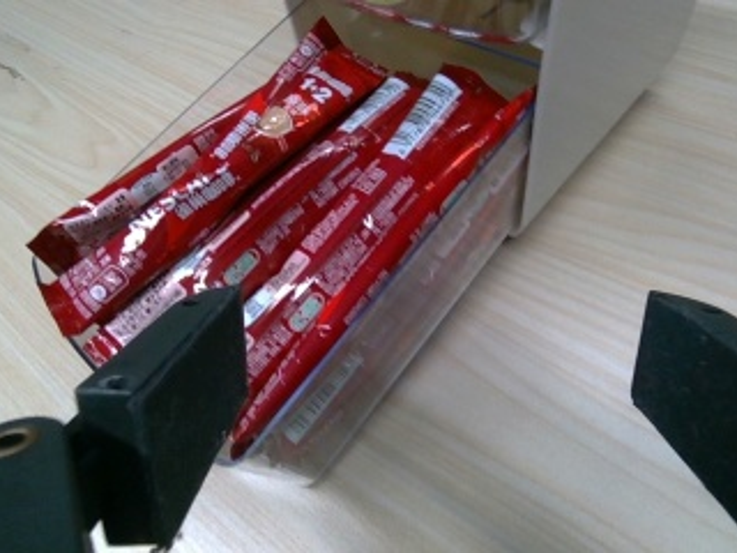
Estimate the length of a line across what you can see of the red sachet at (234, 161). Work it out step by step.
True size ≈ 14.6 cm
Edges: (56, 318), (356, 55)
Size in the image = √((356 - 56)² + (318 - 55)²) = 399 px
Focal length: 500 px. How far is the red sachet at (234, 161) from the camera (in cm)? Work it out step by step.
Depth = focal length · true size / size in the image = 500 · 14.6 / 399 = 18.3 cm
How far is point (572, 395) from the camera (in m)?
0.19
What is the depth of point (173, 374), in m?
0.07
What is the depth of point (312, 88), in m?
0.19
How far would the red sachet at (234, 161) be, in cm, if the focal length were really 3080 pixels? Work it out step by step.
Depth = focal length · true size / size in the image = 3080 · 14.6 / 399 = 112.7 cm
